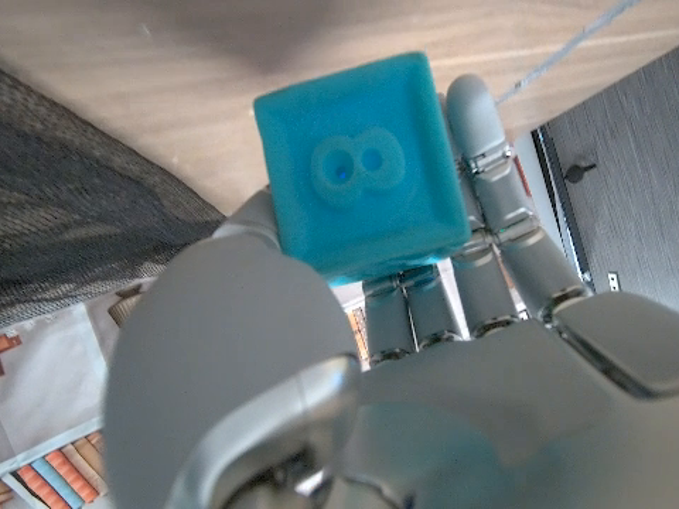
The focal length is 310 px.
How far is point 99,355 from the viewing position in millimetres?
589

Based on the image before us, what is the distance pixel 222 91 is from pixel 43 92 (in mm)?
65

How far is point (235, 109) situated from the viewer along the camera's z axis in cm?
18.4

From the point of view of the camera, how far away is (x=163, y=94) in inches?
6.05

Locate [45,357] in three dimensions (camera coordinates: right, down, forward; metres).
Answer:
(-0.482, 0.158, 0.576)

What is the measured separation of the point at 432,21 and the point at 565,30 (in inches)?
5.07

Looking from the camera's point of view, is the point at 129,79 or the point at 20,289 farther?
the point at 20,289

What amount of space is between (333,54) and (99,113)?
110mm

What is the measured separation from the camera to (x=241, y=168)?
0.272m

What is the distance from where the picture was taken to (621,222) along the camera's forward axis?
1405mm

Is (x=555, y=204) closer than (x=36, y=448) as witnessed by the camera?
No

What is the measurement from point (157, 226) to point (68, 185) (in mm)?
133

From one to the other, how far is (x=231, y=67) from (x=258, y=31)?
0.023 metres

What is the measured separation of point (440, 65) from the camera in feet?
0.676

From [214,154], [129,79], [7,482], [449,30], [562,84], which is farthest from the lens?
[7,482]

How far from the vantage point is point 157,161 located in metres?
0.216

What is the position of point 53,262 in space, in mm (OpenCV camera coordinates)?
(-258, 7, 317)

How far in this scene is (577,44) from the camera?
0.238 m

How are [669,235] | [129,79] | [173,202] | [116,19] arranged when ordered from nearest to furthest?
1. [116,19]
2. [129,79]
3. [173,202]
4. [669,235]

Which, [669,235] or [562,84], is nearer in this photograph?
[562,84]

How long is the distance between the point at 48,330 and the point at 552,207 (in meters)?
2.069

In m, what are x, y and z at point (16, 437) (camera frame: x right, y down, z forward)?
(-0.515, 0.273, 0.562)

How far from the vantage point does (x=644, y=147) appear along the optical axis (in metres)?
1.217
